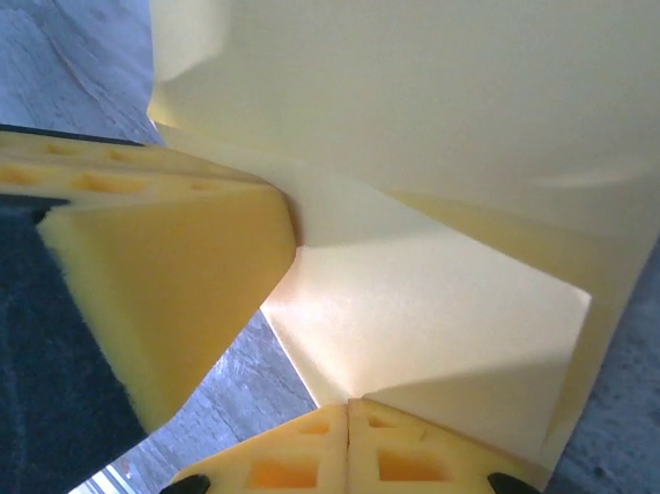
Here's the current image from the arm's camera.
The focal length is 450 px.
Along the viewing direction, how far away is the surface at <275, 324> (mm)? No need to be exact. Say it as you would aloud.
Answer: one hundred millimetres
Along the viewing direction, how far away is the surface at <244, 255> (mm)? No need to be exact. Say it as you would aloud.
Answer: seventy-four millimetres
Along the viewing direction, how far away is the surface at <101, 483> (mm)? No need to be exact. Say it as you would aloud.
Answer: two hundred forty-six millimetres
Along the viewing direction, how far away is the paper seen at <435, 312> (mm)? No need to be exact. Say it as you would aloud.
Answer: seventy-two millimetres
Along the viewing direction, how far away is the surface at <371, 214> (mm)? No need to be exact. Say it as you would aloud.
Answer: seventy-four millimetres
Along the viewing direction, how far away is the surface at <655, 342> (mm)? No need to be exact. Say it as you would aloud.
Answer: fifty-four millimetres
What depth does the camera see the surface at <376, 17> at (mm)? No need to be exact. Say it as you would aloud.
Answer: sixty-four millimetres
